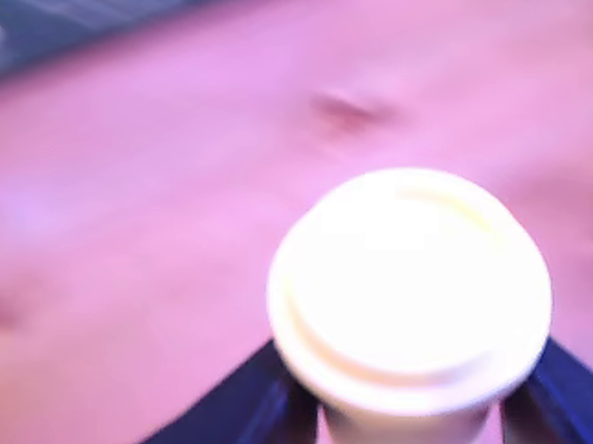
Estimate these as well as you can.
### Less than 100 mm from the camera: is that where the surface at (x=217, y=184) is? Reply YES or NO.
NO.

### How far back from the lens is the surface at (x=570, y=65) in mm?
366

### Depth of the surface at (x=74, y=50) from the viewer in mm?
359

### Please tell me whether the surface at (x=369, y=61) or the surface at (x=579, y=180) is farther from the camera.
surface at (x=369, y=61)

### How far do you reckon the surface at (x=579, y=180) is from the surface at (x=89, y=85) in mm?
207

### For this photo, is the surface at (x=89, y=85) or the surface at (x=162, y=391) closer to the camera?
surface at (x=162, y=391)

